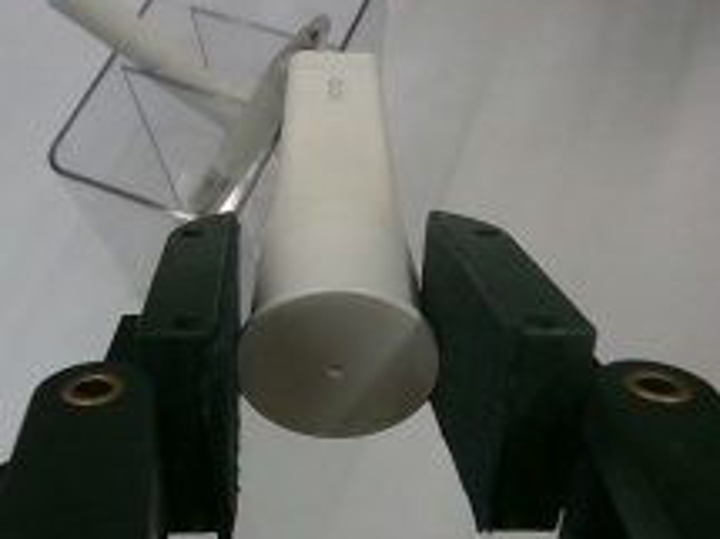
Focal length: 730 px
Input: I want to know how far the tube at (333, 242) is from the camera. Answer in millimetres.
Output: The depth is 100 mm.
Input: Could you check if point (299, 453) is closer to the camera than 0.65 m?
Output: yes
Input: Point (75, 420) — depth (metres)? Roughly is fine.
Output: Estimated at 0.07 m.
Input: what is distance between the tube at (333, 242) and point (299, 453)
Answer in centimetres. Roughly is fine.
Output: ~18 cm
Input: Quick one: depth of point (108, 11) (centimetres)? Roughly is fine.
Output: Roughly 20 cm from the viewpoint.
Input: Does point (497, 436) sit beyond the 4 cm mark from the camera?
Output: yes
